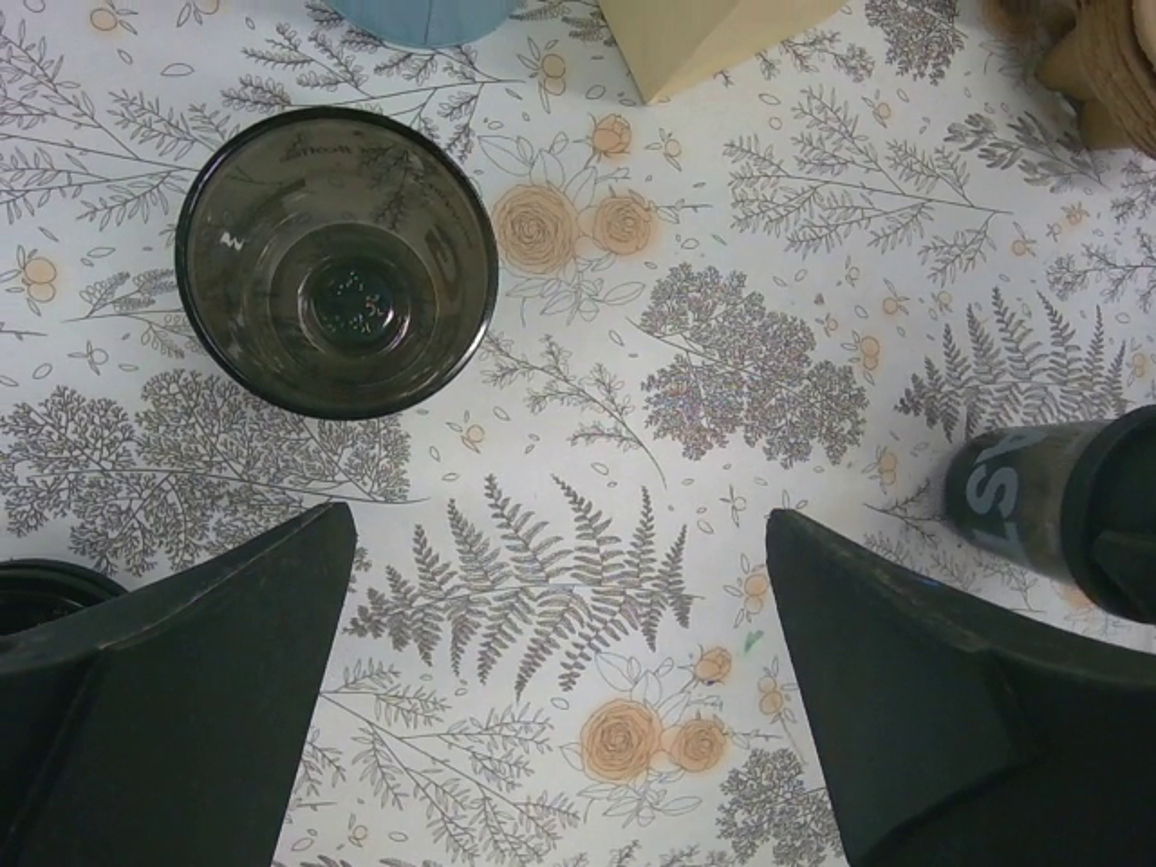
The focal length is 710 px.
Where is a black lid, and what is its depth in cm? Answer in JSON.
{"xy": [1109, 504], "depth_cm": 27.6}
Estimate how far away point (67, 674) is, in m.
0.066
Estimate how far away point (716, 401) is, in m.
0.336
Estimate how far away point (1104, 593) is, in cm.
28.1
